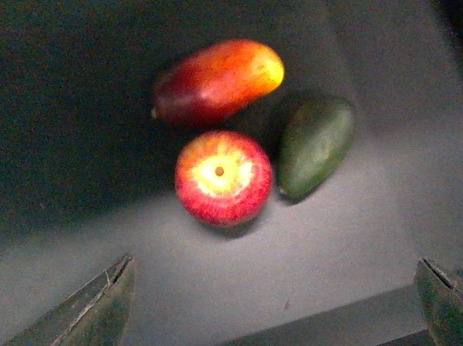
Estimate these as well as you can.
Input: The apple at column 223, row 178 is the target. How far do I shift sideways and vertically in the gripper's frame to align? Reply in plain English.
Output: It's 2.4 cm left and 3.7 cm down.
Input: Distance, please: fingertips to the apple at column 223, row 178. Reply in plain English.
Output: It measures 13.4 cm.
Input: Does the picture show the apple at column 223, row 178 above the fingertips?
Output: Yes.
